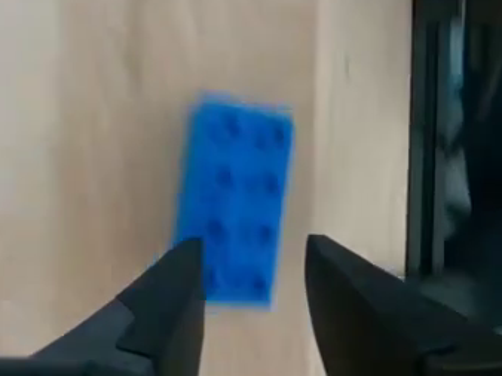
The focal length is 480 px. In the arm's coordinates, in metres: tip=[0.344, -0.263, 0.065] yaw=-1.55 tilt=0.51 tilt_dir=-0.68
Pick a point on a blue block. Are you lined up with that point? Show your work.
Blue block: pixel (236, 199)
Where the gripper would land: (173, 239)
Gap right in the picture ≈ 0.012 m
Gap up in the picture ≈ 0.014 m
Picture right, in the arm's axes = (cos(yaw), sin(yaw)) = (cos(-1.55), sin(-1.55)) = (0.021, -1.000)
Picture up, in the arm's axes = (-sin(yaw), cos(yaw)) = (1.000, 0.021)
Move = gap right × picture right + gap up × picture up = 0.012 × (0.021, -1.000) + 0.014 × (1.000, 0.021) = (0.014, -0.012) m
Goal = tip + move = (0.344, -0.263) + (0.014, -0.012) = (0.358, -0.275) m
Distance to move = √(0.014² + (-0.012)²) = 0.018 m
Lined up (within 0.02 m)? 0.018 < 0.02, so yes
